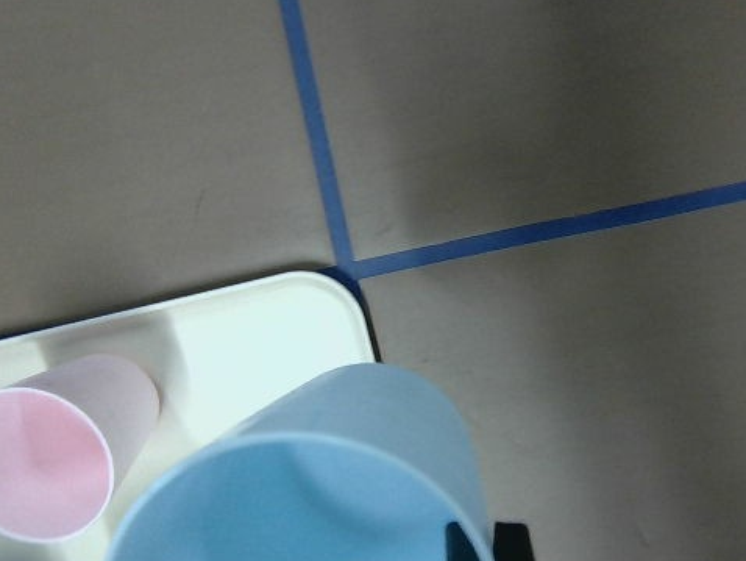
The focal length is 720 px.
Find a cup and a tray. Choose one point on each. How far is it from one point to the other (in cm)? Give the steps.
Cup: pixel (42, 447), depth ≈ 38.1 cm
Tray: pixel (223, 350), depth ≈ 40.2 cm
Offset in the image plane ≈ 10.2 cm
Depth offset = 40.2 − 38.1 = 2.1 cm
Total distance = √(offset in the image plane² + depth offset²) = √(10.2² + 2.1²) = 10.4 cm
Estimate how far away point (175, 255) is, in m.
0.389
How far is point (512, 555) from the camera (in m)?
0.141
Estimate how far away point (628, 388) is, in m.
0.406
